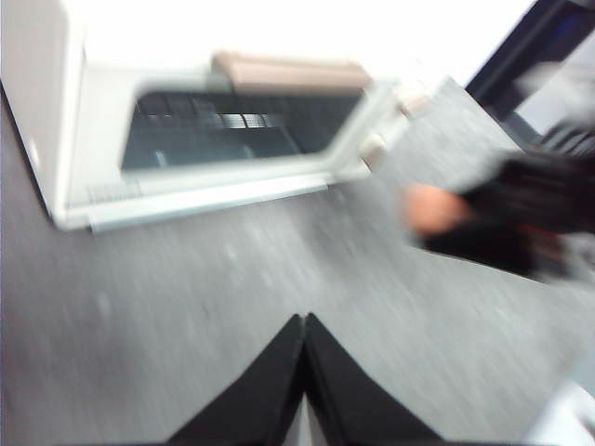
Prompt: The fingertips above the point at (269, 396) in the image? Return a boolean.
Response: true

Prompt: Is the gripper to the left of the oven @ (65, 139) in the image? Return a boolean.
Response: false

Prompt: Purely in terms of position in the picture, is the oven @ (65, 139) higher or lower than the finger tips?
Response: higher

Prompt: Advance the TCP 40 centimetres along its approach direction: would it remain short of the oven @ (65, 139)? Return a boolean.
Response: false

